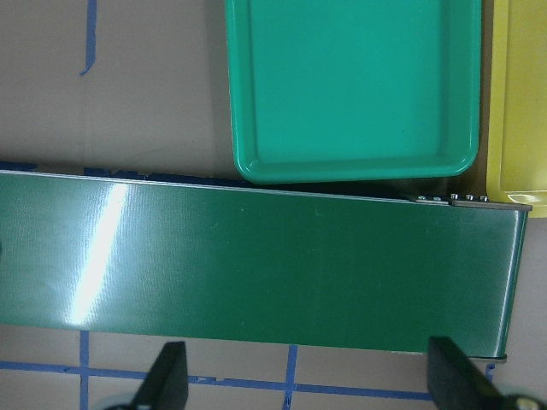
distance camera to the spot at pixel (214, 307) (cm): 39
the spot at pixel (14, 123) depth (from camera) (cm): 43
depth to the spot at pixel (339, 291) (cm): 39
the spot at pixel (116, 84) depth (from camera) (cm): 43
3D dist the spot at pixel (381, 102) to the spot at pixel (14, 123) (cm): 40
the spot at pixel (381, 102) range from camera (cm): 42
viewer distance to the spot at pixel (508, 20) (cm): 41
